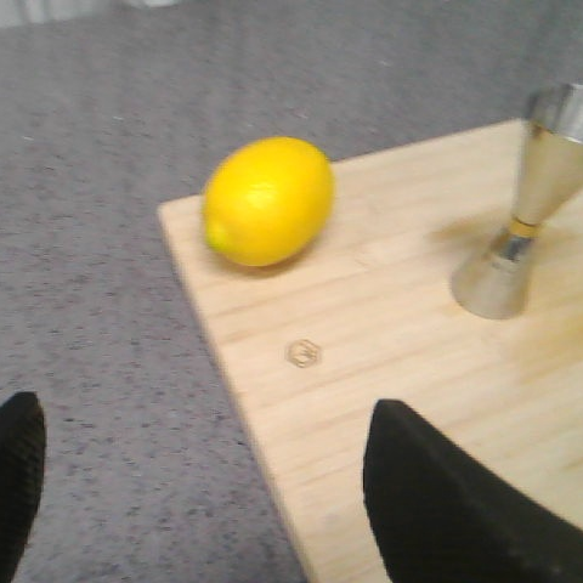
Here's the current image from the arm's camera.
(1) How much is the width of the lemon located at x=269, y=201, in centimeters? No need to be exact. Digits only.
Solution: 7
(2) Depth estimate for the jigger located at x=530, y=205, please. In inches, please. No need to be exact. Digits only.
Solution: 11
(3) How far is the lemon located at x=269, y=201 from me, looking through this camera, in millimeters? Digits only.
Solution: 300
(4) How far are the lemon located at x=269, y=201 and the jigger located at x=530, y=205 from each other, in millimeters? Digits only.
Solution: 119
